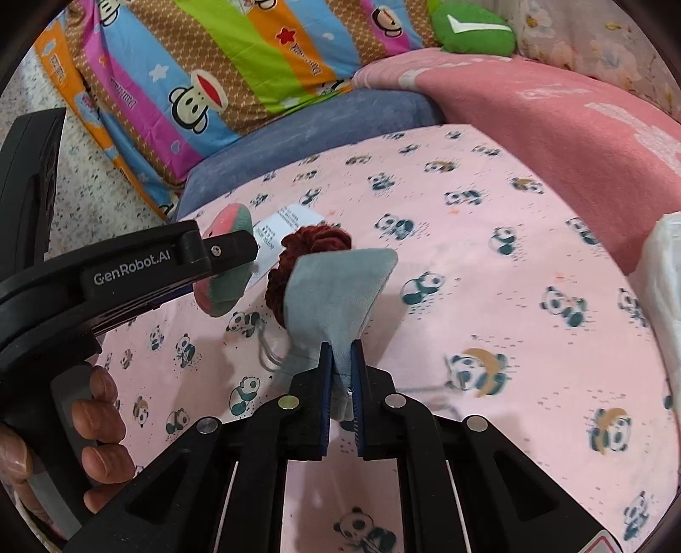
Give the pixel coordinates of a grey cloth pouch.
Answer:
(336, 293)

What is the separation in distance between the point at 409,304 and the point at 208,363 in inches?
6.71

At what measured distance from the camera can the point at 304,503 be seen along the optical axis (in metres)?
0.112

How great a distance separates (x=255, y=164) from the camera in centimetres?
51.4

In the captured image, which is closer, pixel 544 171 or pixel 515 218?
pixel 515 218

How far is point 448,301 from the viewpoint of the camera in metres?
0.163

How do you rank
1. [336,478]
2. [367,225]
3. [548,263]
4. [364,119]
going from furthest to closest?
[364,119]
[367,225]
[548,263]
[336,478]

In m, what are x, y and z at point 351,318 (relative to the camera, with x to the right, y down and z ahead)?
(0.005, 0.016, 0.133)

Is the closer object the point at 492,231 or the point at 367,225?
the point at 492,231

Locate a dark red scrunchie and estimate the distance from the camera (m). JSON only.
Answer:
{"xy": [315, 245], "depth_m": 0.200}

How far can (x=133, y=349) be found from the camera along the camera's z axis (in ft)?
0.839

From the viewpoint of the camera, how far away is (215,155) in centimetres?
71.8

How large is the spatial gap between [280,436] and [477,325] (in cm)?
13.1

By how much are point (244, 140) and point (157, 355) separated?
0.751m

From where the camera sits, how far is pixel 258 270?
9.72 inches

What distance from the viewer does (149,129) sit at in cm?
55.6

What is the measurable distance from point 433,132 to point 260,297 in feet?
1.118

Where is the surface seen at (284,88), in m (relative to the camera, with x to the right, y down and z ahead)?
(-0.192, -0.665, 0.689)

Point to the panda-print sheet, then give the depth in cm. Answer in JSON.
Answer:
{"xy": [489, 297], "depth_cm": 15.4}

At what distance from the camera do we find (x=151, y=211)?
65.9cm
